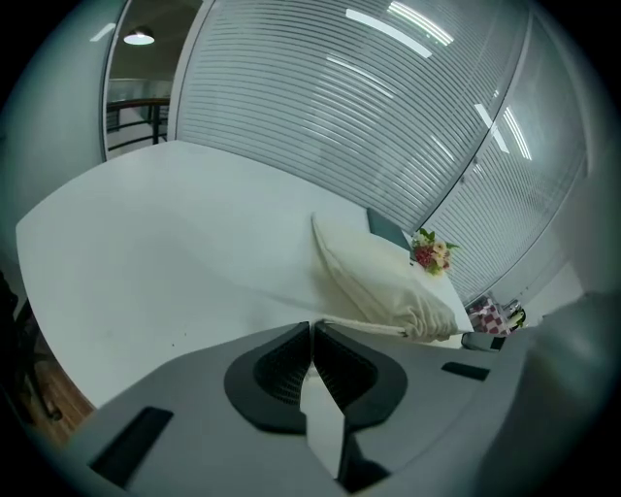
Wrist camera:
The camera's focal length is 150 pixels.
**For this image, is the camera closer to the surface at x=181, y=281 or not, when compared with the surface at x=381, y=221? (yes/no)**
Yes

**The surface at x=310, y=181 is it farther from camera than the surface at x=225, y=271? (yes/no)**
Yes

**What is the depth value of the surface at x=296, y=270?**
0.191 m

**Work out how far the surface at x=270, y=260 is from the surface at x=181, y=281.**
0.104 m

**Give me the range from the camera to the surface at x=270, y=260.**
0.185 m

